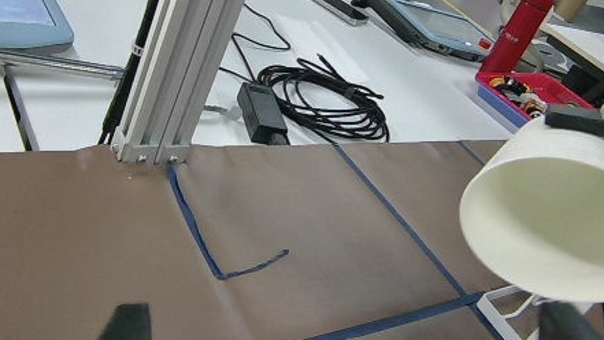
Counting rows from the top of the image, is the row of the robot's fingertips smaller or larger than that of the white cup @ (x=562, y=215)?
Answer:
larger
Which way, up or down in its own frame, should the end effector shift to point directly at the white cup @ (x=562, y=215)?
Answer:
down
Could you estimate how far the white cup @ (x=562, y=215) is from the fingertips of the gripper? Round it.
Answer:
24 cm
